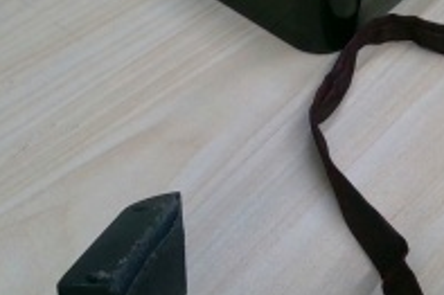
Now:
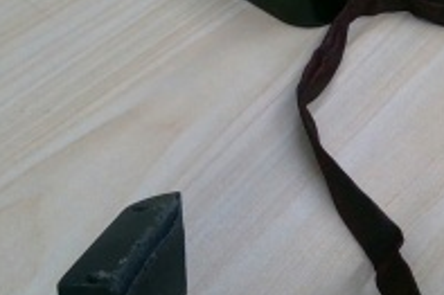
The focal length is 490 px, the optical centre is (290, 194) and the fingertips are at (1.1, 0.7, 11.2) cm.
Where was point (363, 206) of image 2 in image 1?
[371, 217]
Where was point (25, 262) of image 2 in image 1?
[55, 265]
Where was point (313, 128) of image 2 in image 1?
[324, 145]
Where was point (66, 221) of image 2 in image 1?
[93, 228]
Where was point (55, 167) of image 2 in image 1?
[83, 178]
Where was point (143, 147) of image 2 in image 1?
[165, 161]
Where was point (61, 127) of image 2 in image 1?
[89, 140]
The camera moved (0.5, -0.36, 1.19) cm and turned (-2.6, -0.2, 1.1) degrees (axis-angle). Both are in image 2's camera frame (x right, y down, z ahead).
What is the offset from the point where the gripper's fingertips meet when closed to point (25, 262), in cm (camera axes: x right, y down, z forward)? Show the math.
In image 1: (55, 265)
Lens distortion: small
Without the rotation = (55, 265) rotated by (2.6, 0.2, -1.1) degrees = (60, 247)
Shift in x = 60 - 25 = 35 px
Pixels from centre = 60 - 290 = -230 px
Depth = (focal length · move right - pixels from centre · move ahead) / shift = (490 · 0.5 - (-230) · 1.19) / 35 = (245 - (-273.7)) / 35 = 518.7 / 35 = 14.8 cm
Right of the camera = (x - centre x) · depth / focal length = (25 - 290) · 14.8 / 490 = -8.0 cm
Down from the camera = (y - centre y) · depth / focal length = (262 - 194) · 14.8 / 490 = 2.1 cm
Offset = (right, down, depth) - fingertips = (-8.0, 2.1, 14.8) - (1.1, 0.7, 11.2) = (-9.1, 1.4, 3.6) cm
Between the fingers? no
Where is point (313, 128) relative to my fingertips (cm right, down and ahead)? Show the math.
In image 1: (324, 145)
Lens distortion: small
Without the rotation = (324, 145) rotated by (2.6, 0.2, -1.1) degrees = (325, 122)
Shift in x = 325 - 313 = 12 px
Pixels from centre = 325 - 290 = 35 px
Depth = (focal length · move right - pixels from centre · move ahead) / shift = (490 · 0.5 - 35 · 1.19) / 12 = (245 - 41.65) / 12 = 203.35 / 12 = 16.9 cm
Right of the camera = (x - centre x) · depth / focal length = (313 - 290) · 16.9 / 490 = 0.8 cm
Down from the camera = (y - centre y) · depth / focal length = (128 - 194) · 16.9 / 490 = -2.3 cm
Offset = (right, down, depth) - fingertips = (0.8, -2.3, 16.9) - (1.1, 0.7, 11.2) = (-0.3, -3.0, 5.7) cm
Between the fingers? no
